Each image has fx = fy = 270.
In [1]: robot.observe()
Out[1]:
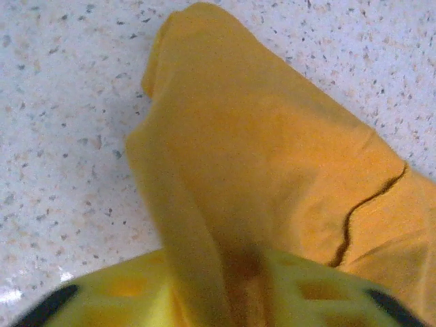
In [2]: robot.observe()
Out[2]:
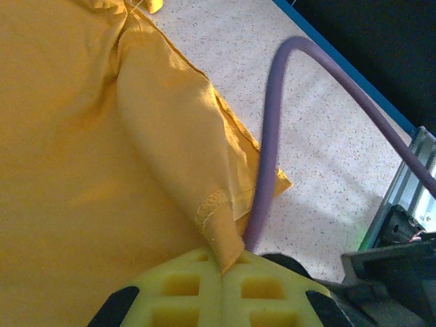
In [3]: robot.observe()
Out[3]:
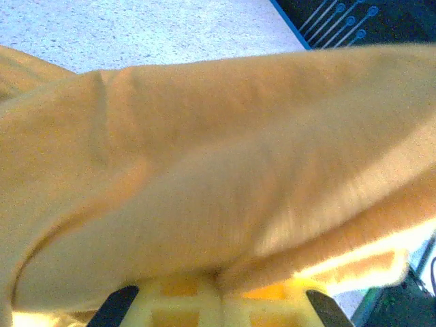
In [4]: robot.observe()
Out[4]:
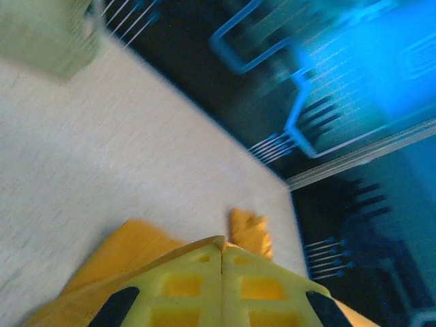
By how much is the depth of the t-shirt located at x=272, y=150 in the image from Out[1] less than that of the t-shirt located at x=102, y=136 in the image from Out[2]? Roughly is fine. 4 in
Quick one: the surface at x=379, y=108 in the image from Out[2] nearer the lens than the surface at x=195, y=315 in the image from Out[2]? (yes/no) no
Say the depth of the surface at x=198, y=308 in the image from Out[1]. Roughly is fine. 3 in
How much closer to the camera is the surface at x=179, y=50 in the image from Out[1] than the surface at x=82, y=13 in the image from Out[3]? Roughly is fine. 9 in
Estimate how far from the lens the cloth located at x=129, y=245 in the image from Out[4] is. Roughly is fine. 14 in
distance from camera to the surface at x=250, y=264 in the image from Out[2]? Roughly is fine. 3 in
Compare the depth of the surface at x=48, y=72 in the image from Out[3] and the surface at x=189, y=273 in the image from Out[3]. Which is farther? the surface at x=48, y=72 in the image from Out[3]
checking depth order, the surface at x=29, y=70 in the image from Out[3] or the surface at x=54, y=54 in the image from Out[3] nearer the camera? the surface at x=29, y=70 in the image from Out[3]
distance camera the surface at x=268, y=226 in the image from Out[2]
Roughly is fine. 14 in
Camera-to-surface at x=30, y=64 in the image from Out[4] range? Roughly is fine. 14 in
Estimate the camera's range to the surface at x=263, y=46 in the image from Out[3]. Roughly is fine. 20 in
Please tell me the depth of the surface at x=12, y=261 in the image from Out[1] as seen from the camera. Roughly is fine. 4 in
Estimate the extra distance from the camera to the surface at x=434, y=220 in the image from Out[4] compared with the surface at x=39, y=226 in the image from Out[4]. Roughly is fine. 17 in
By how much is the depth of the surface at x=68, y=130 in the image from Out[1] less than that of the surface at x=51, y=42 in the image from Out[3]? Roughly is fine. 7 in
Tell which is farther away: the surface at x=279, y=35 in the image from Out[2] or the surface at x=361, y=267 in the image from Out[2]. the surface at x=279, y=35 in the image from Out[2]
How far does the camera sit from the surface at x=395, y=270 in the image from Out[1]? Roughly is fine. 6 in
